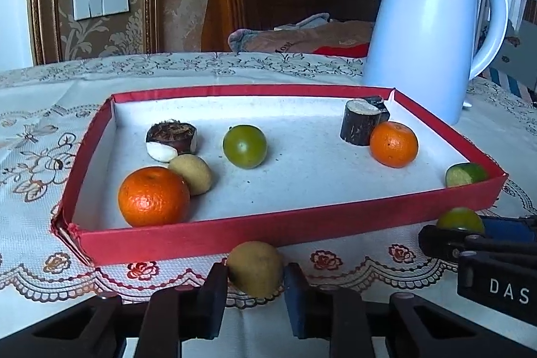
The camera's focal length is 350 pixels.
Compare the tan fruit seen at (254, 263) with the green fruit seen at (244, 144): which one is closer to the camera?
The tan fruit.

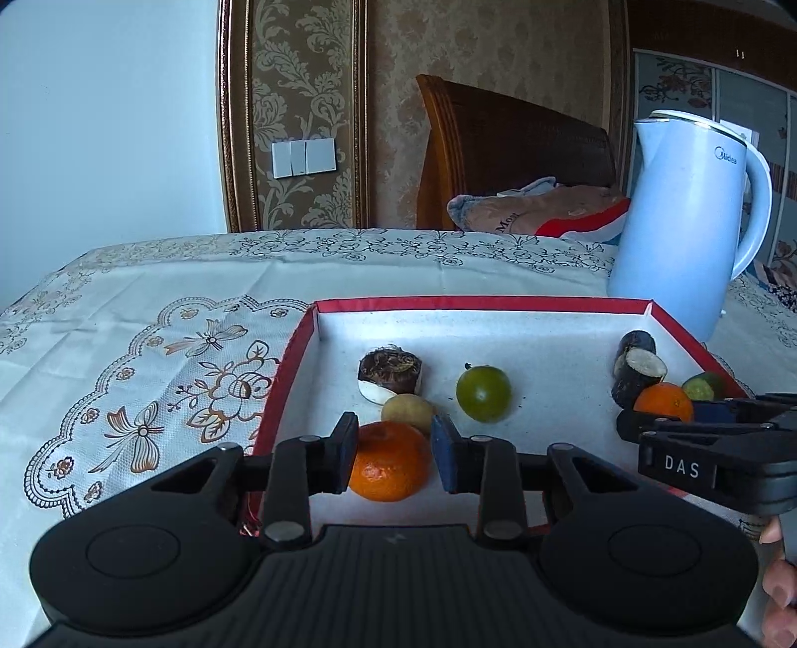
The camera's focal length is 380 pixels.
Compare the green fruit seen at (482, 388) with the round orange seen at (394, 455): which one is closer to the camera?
The round orange.

